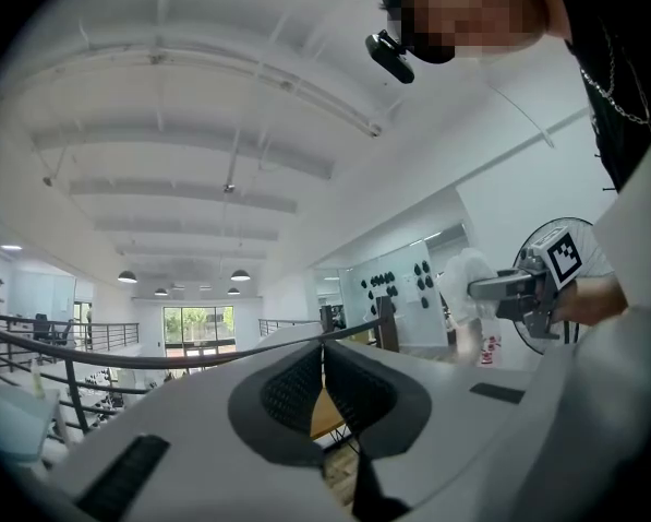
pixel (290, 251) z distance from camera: 4.29 m
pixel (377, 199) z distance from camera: 2.07 m
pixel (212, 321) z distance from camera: 6.19 m
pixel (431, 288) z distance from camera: 3.21 m
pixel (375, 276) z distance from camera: 4.43 m
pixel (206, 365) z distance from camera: 0.83 m
